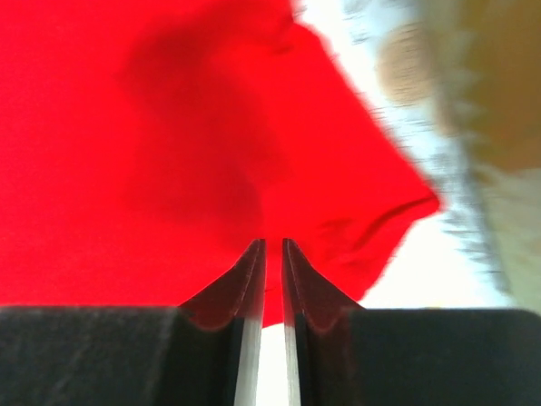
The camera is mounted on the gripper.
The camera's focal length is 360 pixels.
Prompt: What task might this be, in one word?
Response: folding

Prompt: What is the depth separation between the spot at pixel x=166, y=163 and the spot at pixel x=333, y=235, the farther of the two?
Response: It's 0.034 meters deeper.

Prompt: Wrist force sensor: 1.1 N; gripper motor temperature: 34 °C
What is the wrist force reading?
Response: 1.1 N

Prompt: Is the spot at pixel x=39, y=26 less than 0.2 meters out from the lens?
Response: Yes

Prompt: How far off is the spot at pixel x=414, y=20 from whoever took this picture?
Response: 0.165 meters from the camera.

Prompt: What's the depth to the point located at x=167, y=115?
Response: Approximately 0.154 meters.

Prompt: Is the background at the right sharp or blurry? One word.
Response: blurry

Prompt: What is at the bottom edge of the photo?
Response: dark gripper fingers

